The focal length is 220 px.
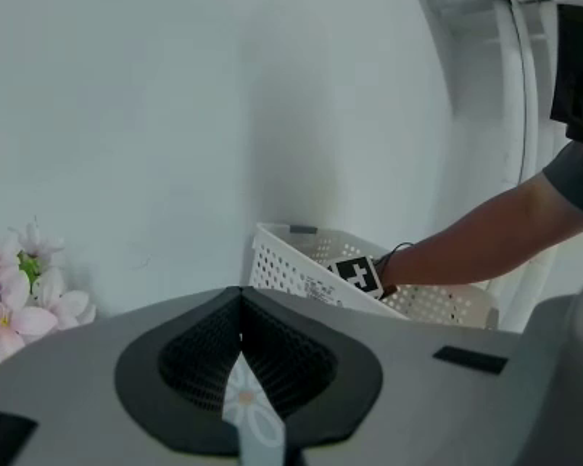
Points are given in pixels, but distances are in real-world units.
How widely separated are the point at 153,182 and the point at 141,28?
241 millimetres

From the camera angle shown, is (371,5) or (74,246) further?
(371,5)

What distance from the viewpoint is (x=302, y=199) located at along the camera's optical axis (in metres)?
0.47

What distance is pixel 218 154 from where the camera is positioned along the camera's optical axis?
0.33 m

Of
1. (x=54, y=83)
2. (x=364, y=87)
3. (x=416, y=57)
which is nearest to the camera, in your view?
(x=54, y=83)

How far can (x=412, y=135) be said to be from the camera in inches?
26.16

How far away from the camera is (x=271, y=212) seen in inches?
16.99

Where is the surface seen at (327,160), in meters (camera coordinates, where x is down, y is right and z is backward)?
(-0.156, 0.082, -0.469)

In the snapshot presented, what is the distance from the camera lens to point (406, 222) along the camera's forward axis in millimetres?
819

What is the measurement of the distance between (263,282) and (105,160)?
335 mm

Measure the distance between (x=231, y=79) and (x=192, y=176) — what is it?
0.18 meters

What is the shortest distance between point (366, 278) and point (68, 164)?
45.9 centimetres

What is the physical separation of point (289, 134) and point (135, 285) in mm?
395

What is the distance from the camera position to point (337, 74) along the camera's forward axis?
40.5 cm

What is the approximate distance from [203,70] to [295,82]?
7.06 inches

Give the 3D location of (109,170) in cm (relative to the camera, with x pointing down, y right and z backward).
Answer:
(-7.9, -25.9, -23.5)

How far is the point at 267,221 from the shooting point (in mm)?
434

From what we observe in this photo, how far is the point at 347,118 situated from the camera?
46.3 cm

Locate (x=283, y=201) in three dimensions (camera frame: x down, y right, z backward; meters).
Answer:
(-0.063, -0.015, -0.438)

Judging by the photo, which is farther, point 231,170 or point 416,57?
point 416,57

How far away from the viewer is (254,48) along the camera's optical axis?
11.21 inches

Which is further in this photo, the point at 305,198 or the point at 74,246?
the point at 305,198

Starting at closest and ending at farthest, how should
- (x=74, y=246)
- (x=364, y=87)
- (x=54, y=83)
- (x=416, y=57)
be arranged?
(x=54, y=83) < (x=74, y=246) < (x=364, y=87) < (x=416, y=57)
